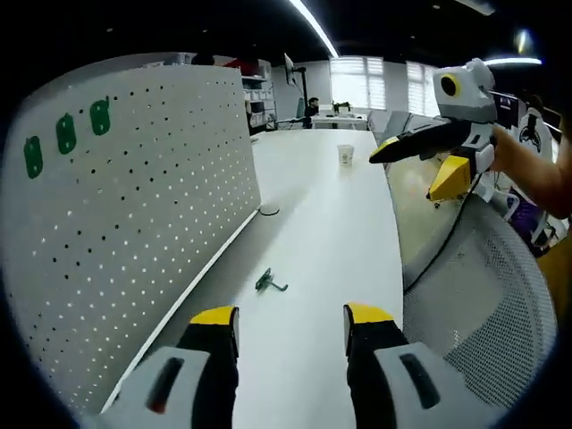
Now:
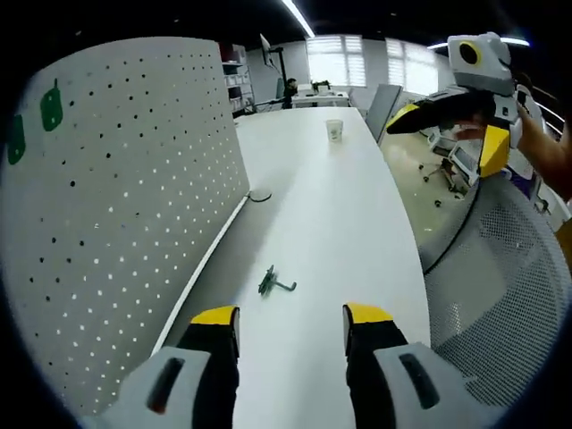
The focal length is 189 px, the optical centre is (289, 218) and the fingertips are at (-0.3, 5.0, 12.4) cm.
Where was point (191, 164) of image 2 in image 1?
[211, 177]
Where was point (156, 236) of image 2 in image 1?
[166, 242]
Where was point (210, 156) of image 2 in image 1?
[227, 172]
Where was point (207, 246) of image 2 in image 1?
[215, 250]
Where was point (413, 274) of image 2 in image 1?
[394, 291]
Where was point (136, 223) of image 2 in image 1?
[150, 230]
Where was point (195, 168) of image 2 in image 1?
[213, 181]
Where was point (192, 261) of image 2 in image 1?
[195, 266]
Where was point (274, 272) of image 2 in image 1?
[271, 275]
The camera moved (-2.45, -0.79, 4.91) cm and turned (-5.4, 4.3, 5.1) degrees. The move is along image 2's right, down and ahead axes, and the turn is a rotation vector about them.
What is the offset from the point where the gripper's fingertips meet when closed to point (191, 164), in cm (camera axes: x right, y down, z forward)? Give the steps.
Same point in image 1: (211, 177)
Lens distortion: too large to triangulate
Depth by eye ≈ 25.2 cm
Right of the camera ≈ -14.9 cm
Down from the camera ≈ -8.3 cm
Offset = (right, down, depth) - fingertips = (-14.9, -8.3, 25.2) - (-0.3, 5.0, 12.4) = (-14.6, -13.3, 12.8) cm
Between the fingers? no
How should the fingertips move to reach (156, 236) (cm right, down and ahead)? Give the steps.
Same point in image 1: (166, 242)
Lens distortion: too large to triangulate
Depth by eye ≈ 19.9 cm
Right of the camera ≈ -17.1 cm
Down from the camera ≈ 2.3 cm
Offset = (right, down, depth) - fingertips = (-17.1, 2.3, 19.9) - (-0.3, 5.0, 12.4) = (-16.8, -2.7, 7.5) cm
Between the fingers? no
